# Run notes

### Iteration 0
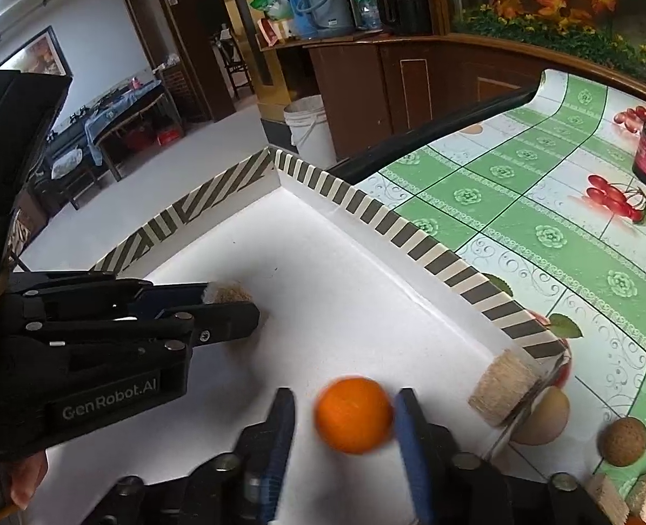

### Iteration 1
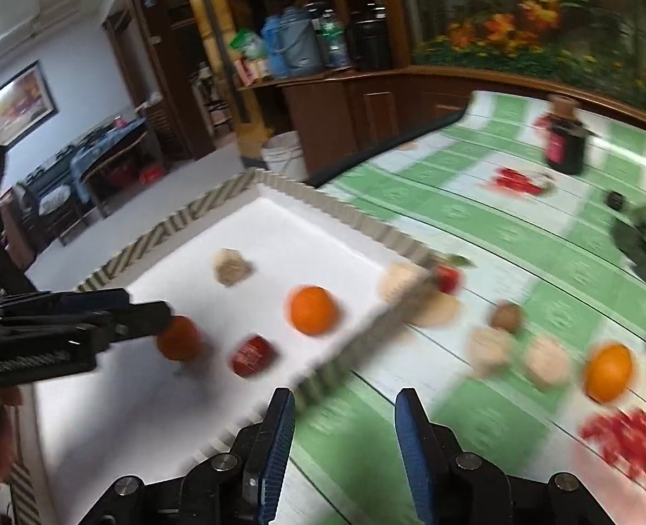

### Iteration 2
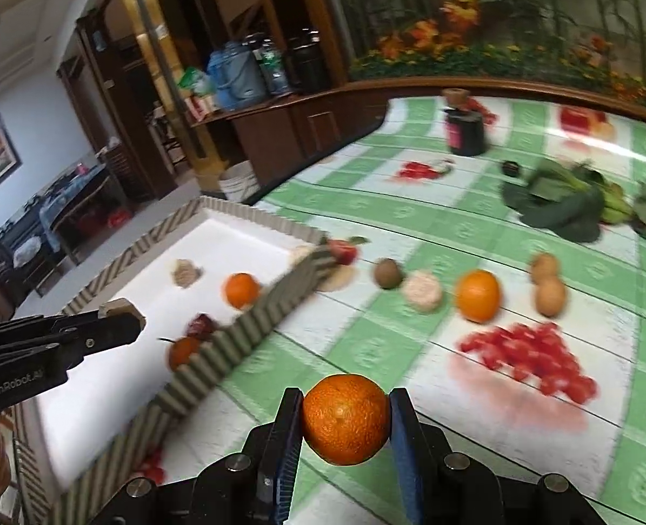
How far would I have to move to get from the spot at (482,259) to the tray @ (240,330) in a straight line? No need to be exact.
around 19 cm
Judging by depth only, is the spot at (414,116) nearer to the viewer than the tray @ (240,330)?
no
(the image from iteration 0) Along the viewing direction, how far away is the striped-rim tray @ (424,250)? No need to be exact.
around 15 cm
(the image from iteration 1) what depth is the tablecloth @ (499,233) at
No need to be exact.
around 25 cm
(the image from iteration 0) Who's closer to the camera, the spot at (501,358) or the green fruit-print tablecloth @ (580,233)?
the spot at (501,358)
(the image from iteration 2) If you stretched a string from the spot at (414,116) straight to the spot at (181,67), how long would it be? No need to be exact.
around 177 cm
